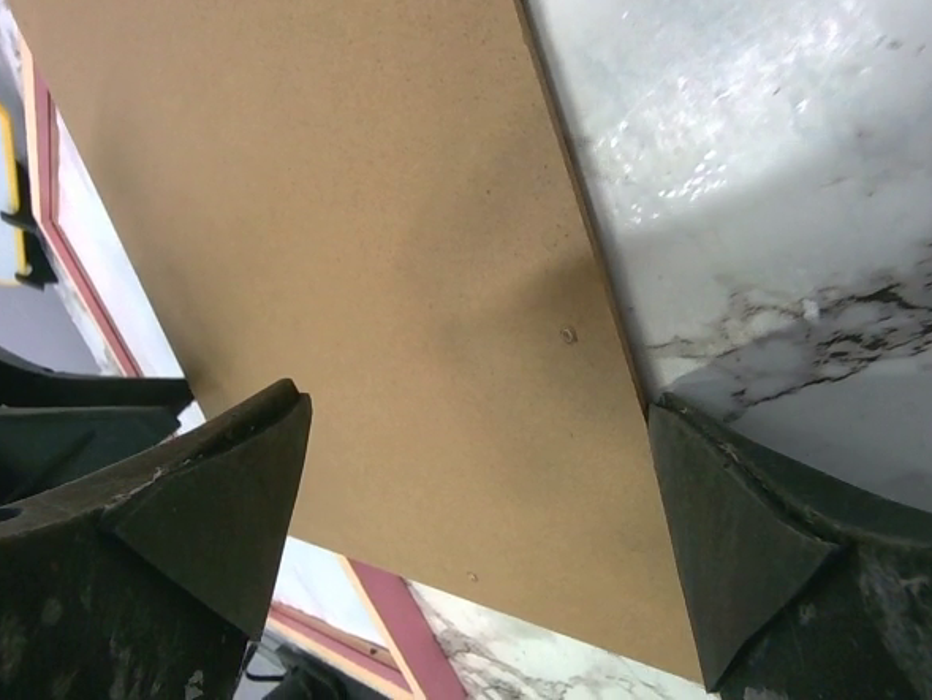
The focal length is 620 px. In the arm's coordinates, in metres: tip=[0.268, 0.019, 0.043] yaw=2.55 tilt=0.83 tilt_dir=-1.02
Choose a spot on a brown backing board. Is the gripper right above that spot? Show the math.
Brown backing board: pixel (310, 122)
Where the gripper would land: (547, 360)
Offset right in the picture: about -0.093 m
Offset up in the picture: about 0.048 m
Picture right, in the arm's axes = (cos(yaw), sin(yaw)) = (cos(2.55), sin(2.55)) = (-0.830, 0.558)
Picture up, in the arm's axes = (-sin(yaw), cos(yaw)) = (-0.558, -0.830)
Move = offset right * picture right + offset up * picture up = -0.093 * (-0.830, 0.558) + 0.048 * (-0.558, -0.830) = (0.050, -0.092) m
New position = tip + move = (0.268, 0.019) + (0.050, -0.092) = (0.318, -0.073) m
Length of the move = sqrt(0.050^2 + (-0.092)^2) = 0.105 m
Lined up (within 0.02 m)? 0.105 >= 0.02, so no
